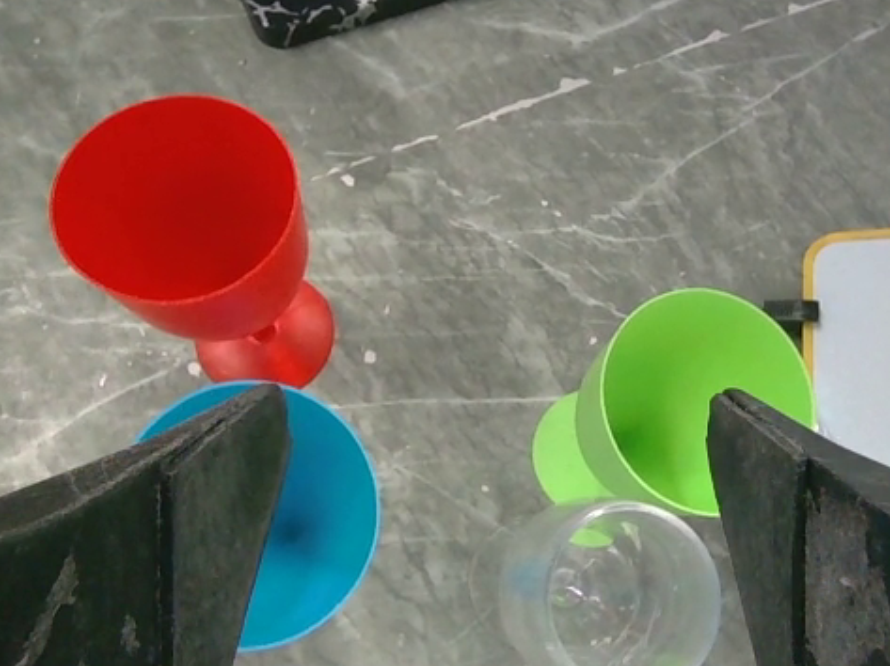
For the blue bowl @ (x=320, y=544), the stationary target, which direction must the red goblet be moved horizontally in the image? right
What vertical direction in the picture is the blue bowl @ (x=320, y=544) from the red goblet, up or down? down
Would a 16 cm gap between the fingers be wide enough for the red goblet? yep
